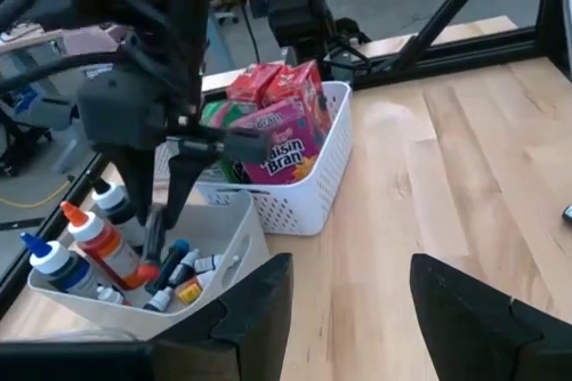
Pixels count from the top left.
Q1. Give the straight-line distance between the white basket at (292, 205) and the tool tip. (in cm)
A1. About 26.4 cm

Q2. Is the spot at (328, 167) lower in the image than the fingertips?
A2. No

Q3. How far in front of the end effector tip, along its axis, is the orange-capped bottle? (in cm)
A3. About 23.1 cm

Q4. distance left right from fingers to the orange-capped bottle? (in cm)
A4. Left 22.7 cm

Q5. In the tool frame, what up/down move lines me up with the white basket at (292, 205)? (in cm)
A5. Down 6.8 cm

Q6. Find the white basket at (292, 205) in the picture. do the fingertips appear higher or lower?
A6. Lower

